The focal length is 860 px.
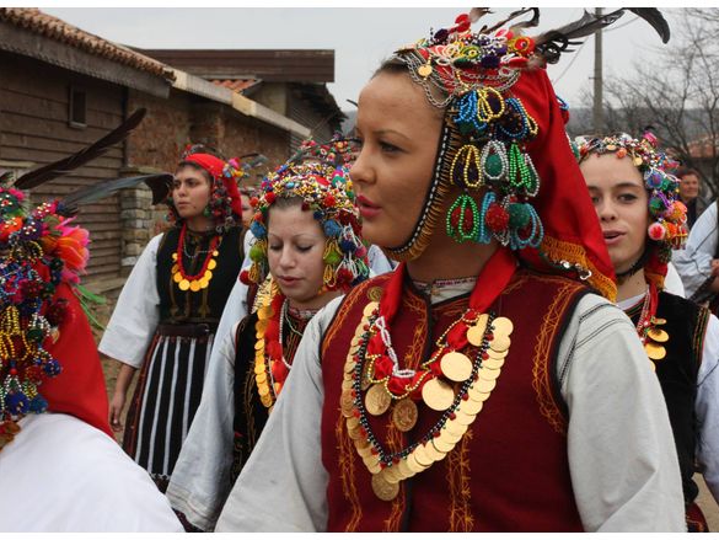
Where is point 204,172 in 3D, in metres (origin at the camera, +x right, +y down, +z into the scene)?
(-1.00, -0.63, 5.53)

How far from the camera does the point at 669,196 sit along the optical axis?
10.2ft

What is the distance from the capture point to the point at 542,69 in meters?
1.97

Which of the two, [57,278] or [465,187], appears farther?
[57,278]

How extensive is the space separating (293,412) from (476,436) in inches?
20.3

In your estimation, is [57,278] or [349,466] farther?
[57,278]

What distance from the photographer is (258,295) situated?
3.83m

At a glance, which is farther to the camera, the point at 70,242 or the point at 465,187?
the point at 70,242

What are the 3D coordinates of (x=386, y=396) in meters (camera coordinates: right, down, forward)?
(0.06, 0.28, 1.87)

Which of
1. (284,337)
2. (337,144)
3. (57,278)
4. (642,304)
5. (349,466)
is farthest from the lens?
(337,144)

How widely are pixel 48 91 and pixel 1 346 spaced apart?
28.4ft

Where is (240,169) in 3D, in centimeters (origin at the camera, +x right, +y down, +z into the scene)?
(-83, -71, 599)

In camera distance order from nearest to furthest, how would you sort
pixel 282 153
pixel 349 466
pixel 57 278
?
pixel 349 466 → pixel 57 278 → pixel 282 153

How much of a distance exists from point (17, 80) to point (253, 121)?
8.27 m

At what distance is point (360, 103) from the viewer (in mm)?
1917

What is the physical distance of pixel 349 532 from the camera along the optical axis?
188 centimetres

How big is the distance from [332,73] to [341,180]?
18581 millimetres

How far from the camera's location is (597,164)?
3.09m

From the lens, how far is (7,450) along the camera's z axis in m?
2.25

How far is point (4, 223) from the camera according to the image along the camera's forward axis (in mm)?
2321

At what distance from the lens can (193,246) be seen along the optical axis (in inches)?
209

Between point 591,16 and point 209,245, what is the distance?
3.69 metres

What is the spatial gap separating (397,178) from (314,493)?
30.0 inches
